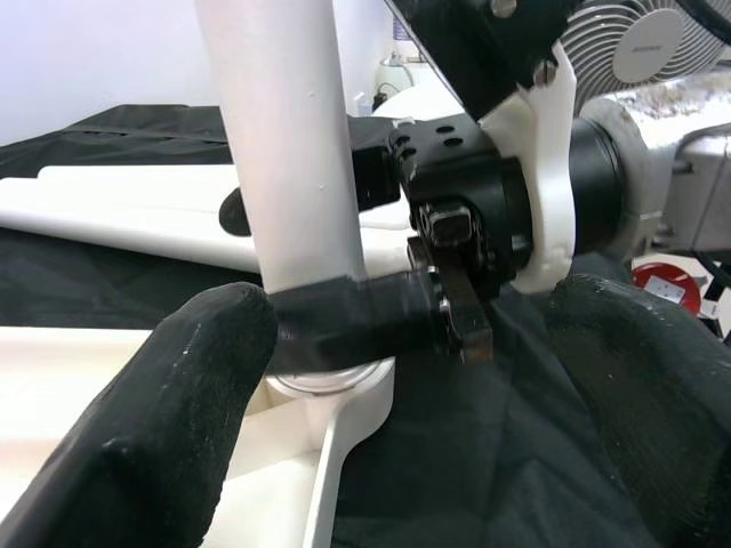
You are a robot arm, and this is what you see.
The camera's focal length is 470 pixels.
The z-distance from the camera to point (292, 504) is 155 mm.
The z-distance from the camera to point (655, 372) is 69 mm.
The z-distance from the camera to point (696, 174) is 140 mm.
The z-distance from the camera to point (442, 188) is 132 mm.
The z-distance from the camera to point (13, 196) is 305 mm.
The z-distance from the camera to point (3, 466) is 172 mm.
